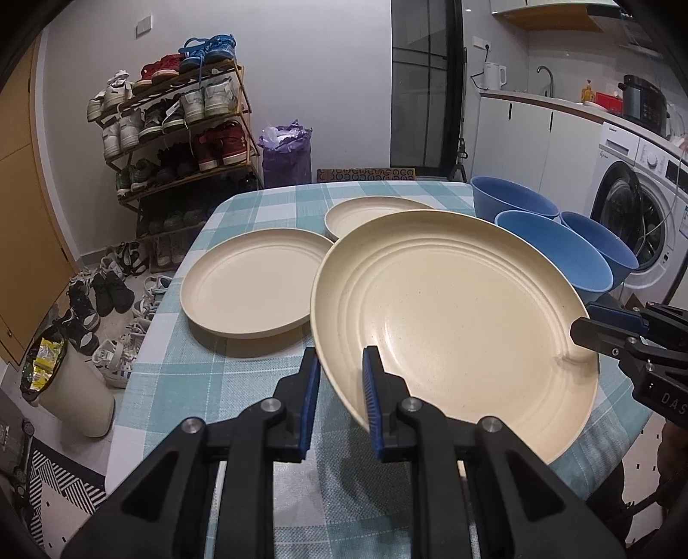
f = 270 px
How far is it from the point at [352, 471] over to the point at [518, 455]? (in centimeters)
14.0 centimeters.
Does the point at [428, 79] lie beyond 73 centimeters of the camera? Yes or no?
Yes.
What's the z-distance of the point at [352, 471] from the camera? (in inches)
5.9 inches.
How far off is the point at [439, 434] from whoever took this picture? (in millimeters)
60 millimeters.
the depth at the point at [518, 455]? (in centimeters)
4.7 centimeters.
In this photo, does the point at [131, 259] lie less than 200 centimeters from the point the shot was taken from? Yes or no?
Yes.
